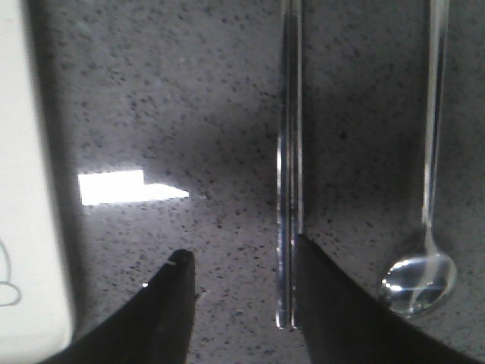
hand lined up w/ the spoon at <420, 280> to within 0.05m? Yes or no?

No.

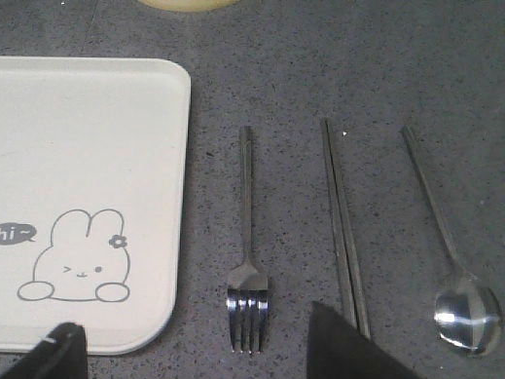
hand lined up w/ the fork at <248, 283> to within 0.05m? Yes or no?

No.

